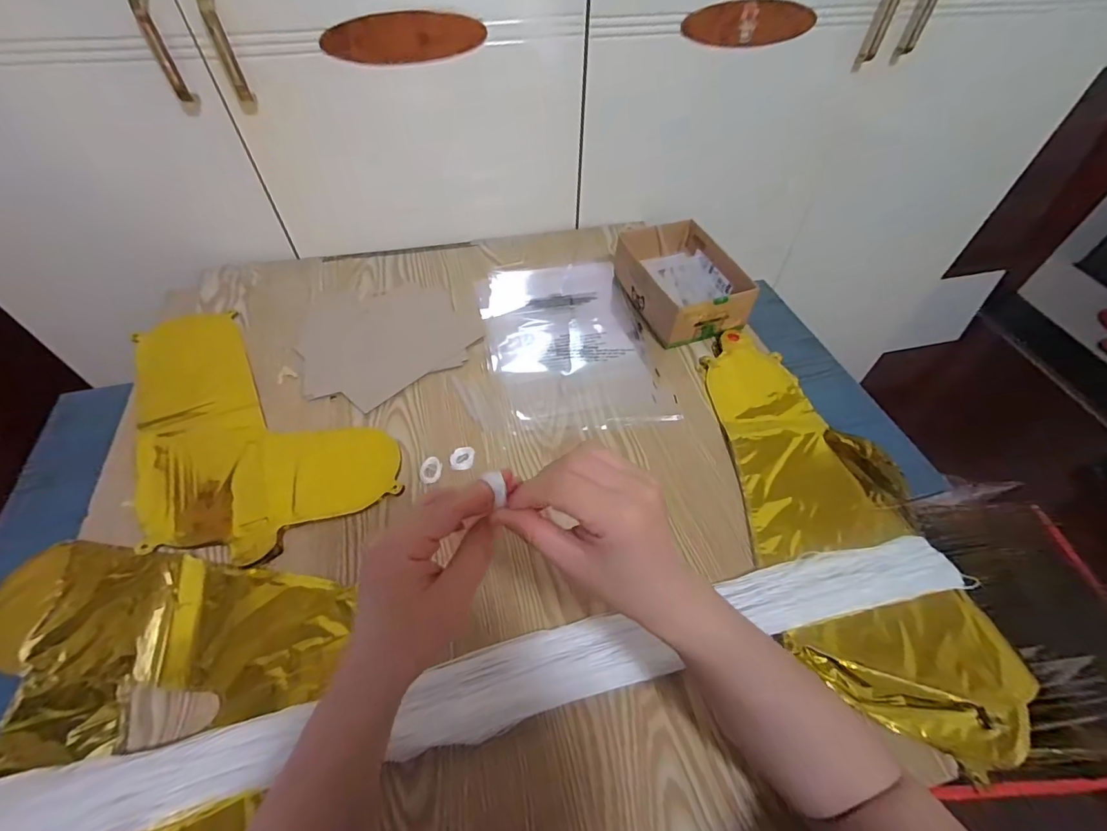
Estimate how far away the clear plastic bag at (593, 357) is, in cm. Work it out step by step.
Opposite edges: (481, 287), (680, 418)
Physical span ≈ 32.2 cm
Span in pixels = √((680 − 481)² + (418 − 287)²) = 238 px
Focal length ≈ 470 px
Depth = focal length × physical span ÷ span in pixels = 470 × 32.2 ÷ 238 = 63.6 cm
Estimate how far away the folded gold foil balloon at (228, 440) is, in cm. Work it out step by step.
Opposite edges: (135, 449), (401, 449)
Physical span ≈ 31.0 cm
Span in pixels = 401 − 135 = 266 px
Depth = focal length × physical span ÷ span in pixels = 470 × 31.0 ÷ 266 = 54.8 cm
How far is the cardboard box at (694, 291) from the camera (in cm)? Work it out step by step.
Opposite edges: (643, 226), (721, 334)
Physical span ≈ 18.7 cm
Span in pixels = √((721 − 643)² + (334 − 226)²) = 133 px
Depth = focal length × physical span ÷ span in pixels = 470 × 18.7 ÷ 133 = 66.1 cm
